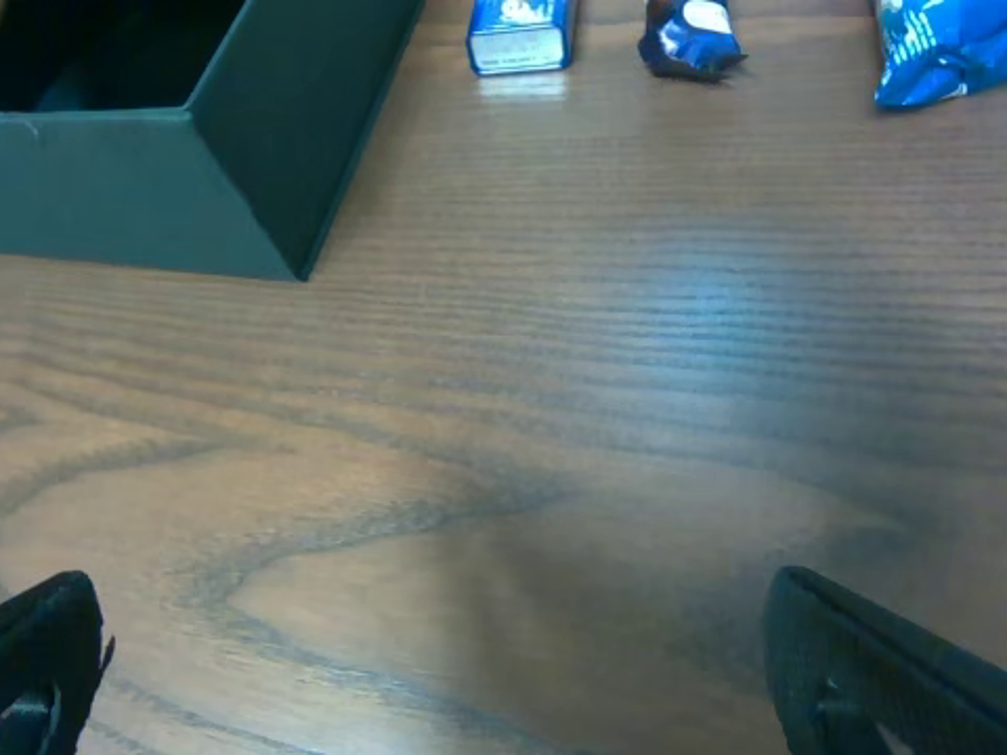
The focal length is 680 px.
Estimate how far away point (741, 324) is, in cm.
20.0
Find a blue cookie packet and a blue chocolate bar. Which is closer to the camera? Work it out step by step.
Blue cookie packet: at (687, 49), depth ≈ 23.5 cm
Blue chocolate bar: at (519, 40), depth ≈ 26.3 cm
Compare the depths: 23.5 < 26.3
Answer: blue cookie packet
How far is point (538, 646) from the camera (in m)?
0.17
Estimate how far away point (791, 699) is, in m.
0.09
